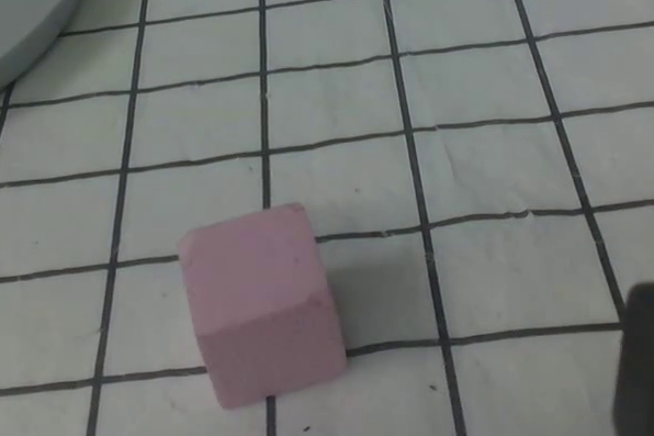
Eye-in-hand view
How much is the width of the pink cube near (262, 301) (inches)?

It measures about 1.4in.

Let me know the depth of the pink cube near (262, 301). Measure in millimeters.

About 242mm from the camera.

